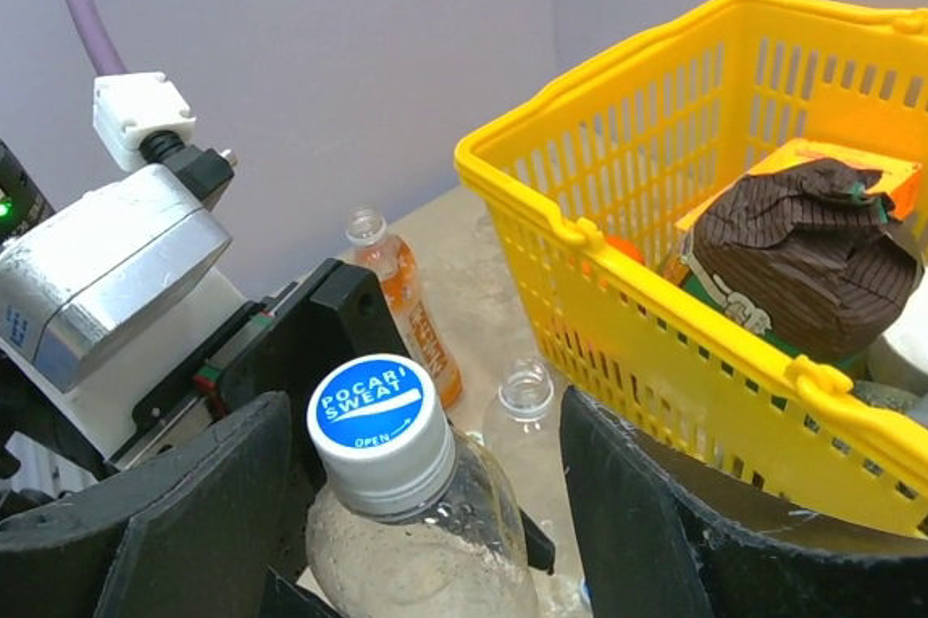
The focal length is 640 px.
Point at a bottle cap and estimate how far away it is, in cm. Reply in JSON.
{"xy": [367, 228], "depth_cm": 47.3}
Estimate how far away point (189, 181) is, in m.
0.14
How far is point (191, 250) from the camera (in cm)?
13.2
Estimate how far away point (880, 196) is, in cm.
31.9
